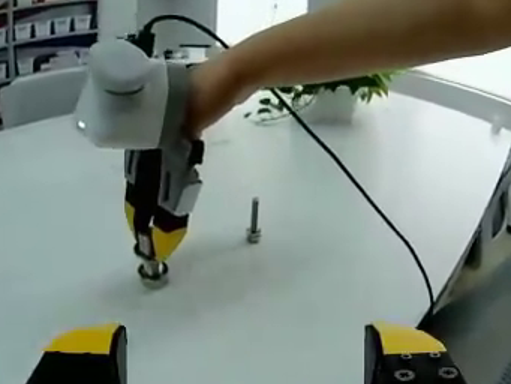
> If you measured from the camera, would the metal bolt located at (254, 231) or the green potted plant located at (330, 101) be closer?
The metal bolt
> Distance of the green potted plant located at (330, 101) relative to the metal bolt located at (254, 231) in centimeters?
69.7 cm
